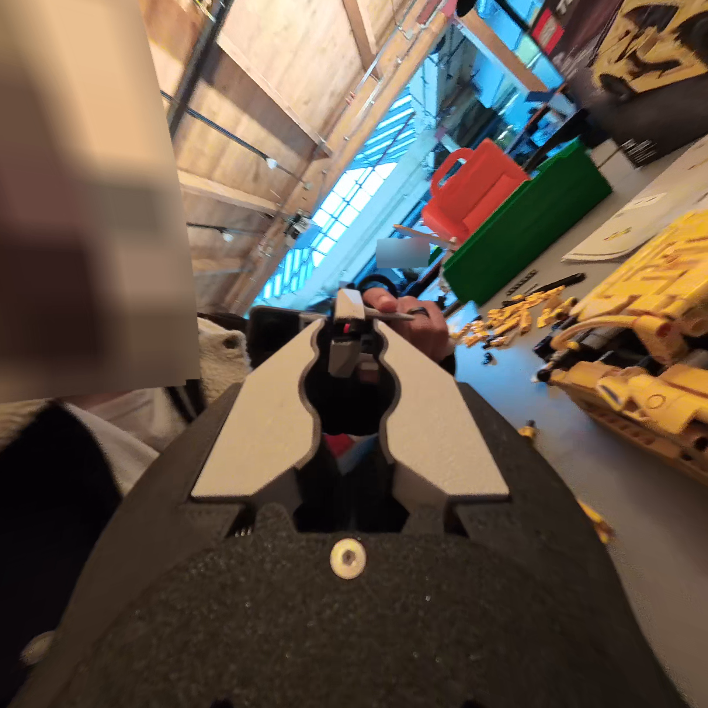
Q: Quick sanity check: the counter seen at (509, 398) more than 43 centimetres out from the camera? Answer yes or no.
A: No
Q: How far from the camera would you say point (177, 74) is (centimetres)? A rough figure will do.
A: Estimated at 245 centimetres.
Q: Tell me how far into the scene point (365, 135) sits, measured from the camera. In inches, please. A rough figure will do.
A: Looks like 183 inches.
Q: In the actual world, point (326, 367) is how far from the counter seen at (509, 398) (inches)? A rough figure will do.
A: The distance is about 7 inches.
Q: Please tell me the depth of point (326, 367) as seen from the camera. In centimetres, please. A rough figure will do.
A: Approximately 23 centimetres.
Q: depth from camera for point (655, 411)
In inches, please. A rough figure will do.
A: It's 4 inches away.
